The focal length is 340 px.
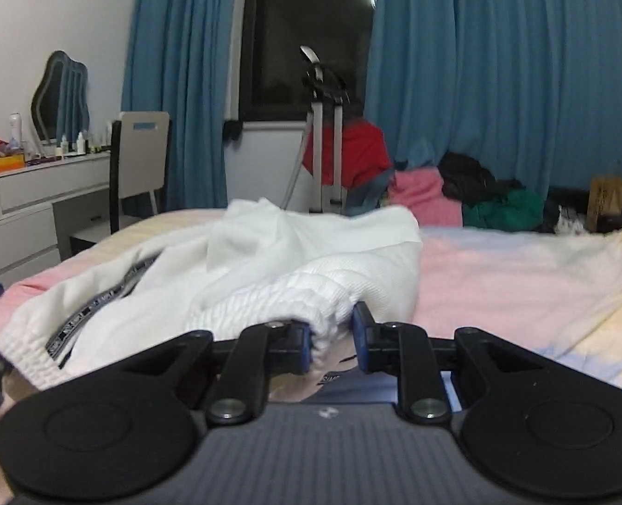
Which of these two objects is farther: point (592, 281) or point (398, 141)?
point (398, 141)

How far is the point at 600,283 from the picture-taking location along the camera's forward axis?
419 millimetres

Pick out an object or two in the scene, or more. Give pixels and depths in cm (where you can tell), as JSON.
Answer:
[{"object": "chair", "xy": [139, 158], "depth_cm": 136.9}, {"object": "white knit garment", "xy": [250, 264]}]

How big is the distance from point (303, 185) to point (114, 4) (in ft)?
5.986

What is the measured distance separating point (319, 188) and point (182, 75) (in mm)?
1239

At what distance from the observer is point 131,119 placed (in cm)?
124.9

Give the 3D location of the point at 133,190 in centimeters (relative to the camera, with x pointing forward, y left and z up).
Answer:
(139.1, 80.4, 26.6)

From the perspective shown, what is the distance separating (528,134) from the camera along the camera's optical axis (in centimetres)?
136.9

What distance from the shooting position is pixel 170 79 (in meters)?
1.824

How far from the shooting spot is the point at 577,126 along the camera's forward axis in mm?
1254

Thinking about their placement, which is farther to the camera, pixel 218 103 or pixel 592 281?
pixel 218 103

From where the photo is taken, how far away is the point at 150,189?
59.29 inches

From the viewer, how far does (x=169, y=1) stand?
168.2 cm

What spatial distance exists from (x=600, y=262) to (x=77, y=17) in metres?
2.594

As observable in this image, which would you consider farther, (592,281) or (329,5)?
(329,5)

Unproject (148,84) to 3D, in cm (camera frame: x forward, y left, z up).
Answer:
(185.7, 106.8, 106.2)

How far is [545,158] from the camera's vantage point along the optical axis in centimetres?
135.6

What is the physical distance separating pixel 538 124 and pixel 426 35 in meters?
0.714
